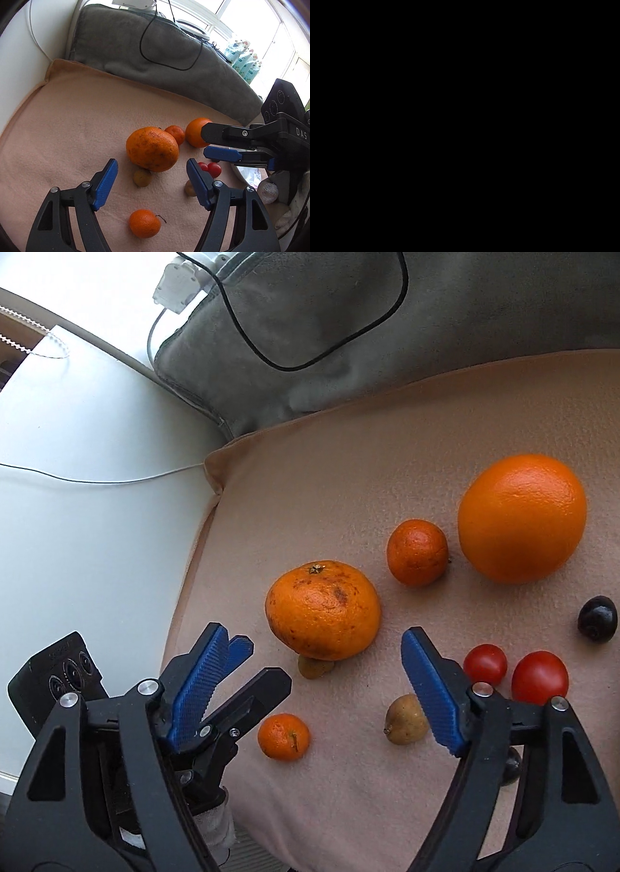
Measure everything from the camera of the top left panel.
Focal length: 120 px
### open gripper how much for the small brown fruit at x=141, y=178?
2.4 cm

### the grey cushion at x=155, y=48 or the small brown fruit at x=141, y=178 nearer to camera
the small brown fruit

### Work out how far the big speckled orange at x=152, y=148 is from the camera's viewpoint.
13.1 cm

